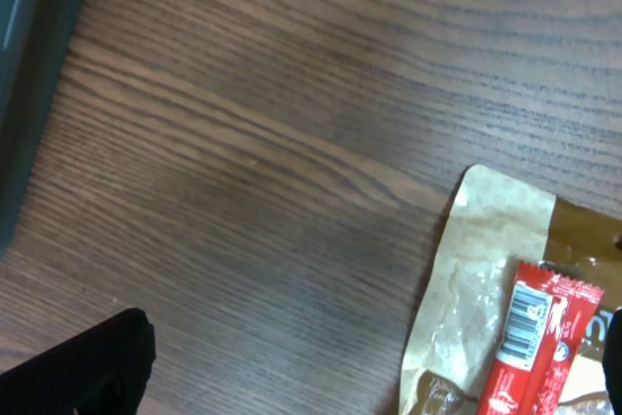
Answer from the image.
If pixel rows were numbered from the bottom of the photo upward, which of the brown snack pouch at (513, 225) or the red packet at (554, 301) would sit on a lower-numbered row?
the red packet
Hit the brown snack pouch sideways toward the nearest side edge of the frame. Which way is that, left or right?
right
